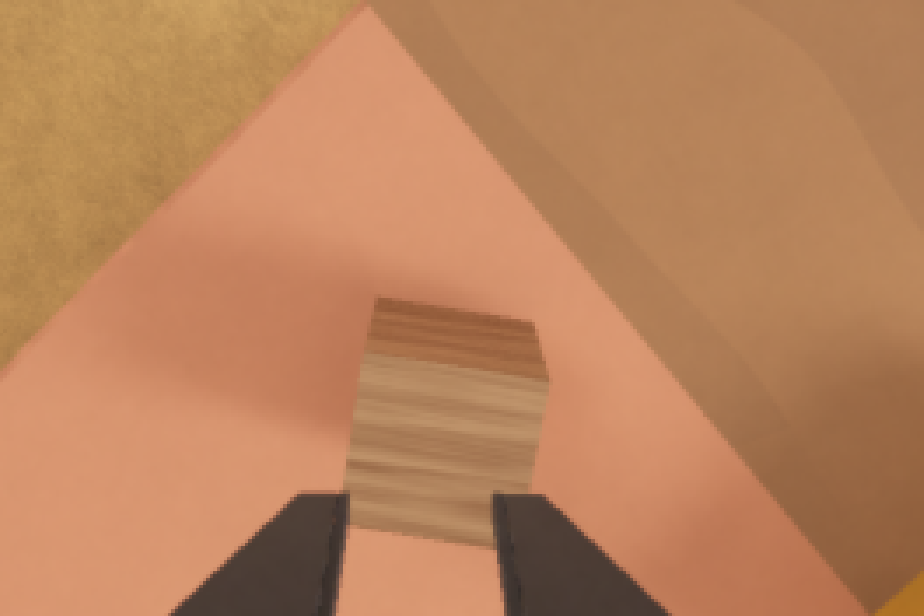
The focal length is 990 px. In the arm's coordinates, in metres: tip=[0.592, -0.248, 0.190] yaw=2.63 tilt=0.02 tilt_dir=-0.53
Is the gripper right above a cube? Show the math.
Cube: at (442, 421)
Going straight down, the gripper lands at: (431, 301)
Offset right in the image ≈ 0.003 m
Offset up in the image ≈ -0.013 m
Image right, in the arm's axes = (cos(yaw), sin(yaw)) = (cos(2.63), sin(2.63)) = (-0.872, 0.490)
Image up, in the arm's axes = (-sin(yaw), cos(yaw)) = (-0.490, -0.872)
Move = offset right × image right + offset up × image up = 0.003 × (-0.872, 0.490) + (-0.013) × (-0.490, -0.872) = (0.004, 0.013) m
Target = tip + move = (0.592, -0.248) + (0.004, 0.013) = (0.596, -0.235) m
Length of the move = √(0.004² + 0.013²) = 0.014 m
Lined up (within 0.02 m)? 0.014 < 0.02, so yes
